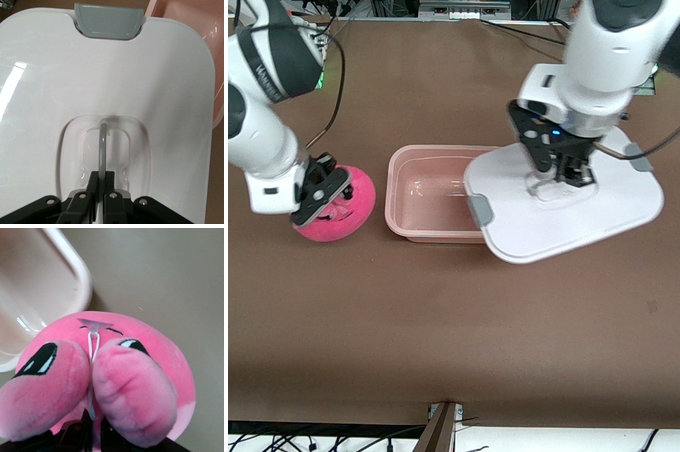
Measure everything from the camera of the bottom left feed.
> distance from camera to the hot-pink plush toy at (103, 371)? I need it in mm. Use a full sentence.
Relative to the camera, the hot-pink plush toy at (103, 371) sits at a depth of 108 mm.
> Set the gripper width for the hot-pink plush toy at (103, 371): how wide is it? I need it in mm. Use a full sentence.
The width of the hot-pink plush toy at (103, 371) is 79 mm.
